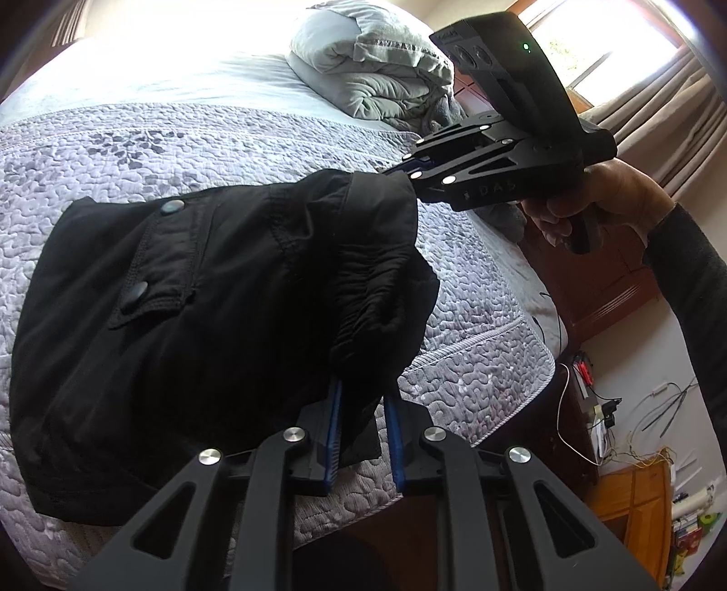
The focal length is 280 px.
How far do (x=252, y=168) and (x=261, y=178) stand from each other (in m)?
0.032

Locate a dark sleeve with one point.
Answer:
[690, 281]

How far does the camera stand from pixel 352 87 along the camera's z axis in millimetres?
691

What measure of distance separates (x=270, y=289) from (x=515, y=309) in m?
0.646

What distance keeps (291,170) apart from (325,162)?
9.8 centimetres

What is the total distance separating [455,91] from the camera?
3.646 ft

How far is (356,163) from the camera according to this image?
0.558 meters

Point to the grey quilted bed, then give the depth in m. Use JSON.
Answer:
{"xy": [227, 132], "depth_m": 0.401}

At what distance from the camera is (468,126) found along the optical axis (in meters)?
0.164

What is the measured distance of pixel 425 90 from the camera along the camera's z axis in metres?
0.810

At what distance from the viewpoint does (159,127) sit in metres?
0.315

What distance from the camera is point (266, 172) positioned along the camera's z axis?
389 mm

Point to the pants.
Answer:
[182, 309]

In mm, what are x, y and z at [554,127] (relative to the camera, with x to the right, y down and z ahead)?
(103, -97, 99)

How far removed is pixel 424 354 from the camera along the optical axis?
0.380 m

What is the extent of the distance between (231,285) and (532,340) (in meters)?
0.679

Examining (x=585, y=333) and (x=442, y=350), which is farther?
(x=585, y=333)

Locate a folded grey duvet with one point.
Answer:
(376, 67)

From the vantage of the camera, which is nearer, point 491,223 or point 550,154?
point 550,154

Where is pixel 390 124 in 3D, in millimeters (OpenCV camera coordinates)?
(103, -686, 869)
